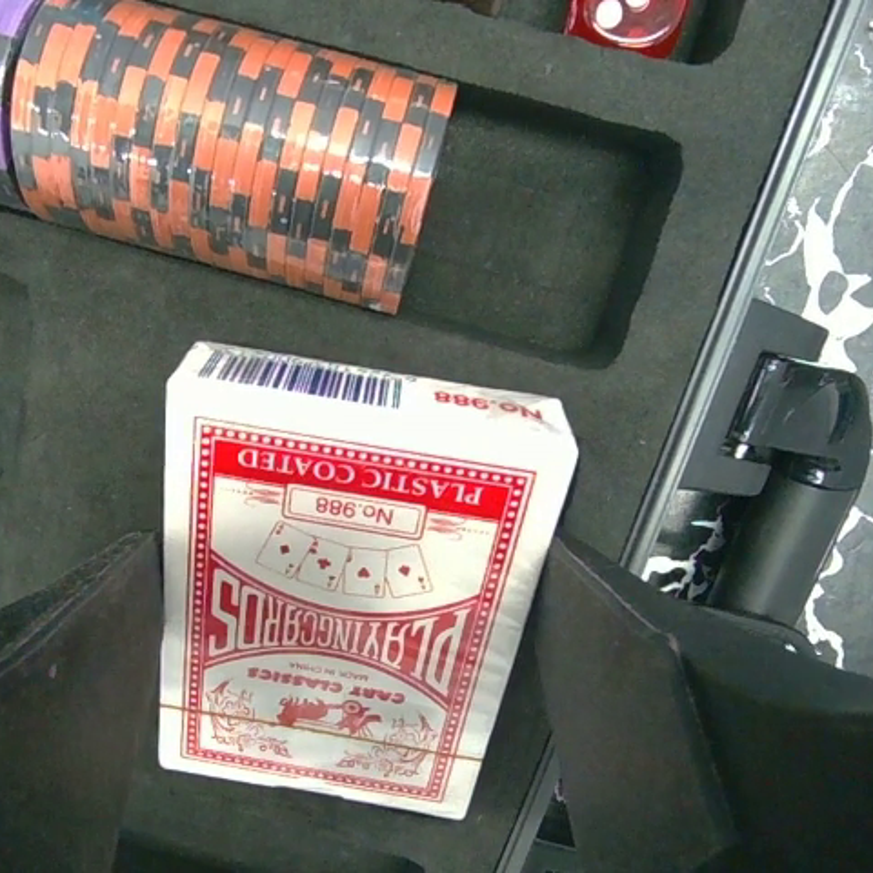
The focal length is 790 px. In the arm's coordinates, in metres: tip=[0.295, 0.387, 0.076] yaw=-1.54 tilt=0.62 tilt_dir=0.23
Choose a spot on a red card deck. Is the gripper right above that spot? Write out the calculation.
Red card deck: pixel (361, 564)
Where the gripper would land: (349, 545)
Offset right in the picture ~ 0.004 m
Offset up in the picture ~ 0.003 m
Picture right, in the arm's axes = (cos(yaw), sin(yaw)) = (cos(-1.54), sin(-1.54)) = (0.031, -1.000)
Picture up, in the arm's axes = (-sin(yaw), cos(yaw)) = (1.000, 0.031)
Move = offset right * picture right + offset up * picture up = 0.004 * (0.031, -1.000) + 0.003 * (1.000, 0.031) = (0.003, -0.004) m
Goal = tip + move = (0.295, 0.387) + (0.003, -0.004) = (0.298, 0.383) m
Length of the move = sqrt(0.003**2 + (-0.004)**2) = 0.005 m
Lined up (within 0.02 m)? 0.005 < 0.02, so yes
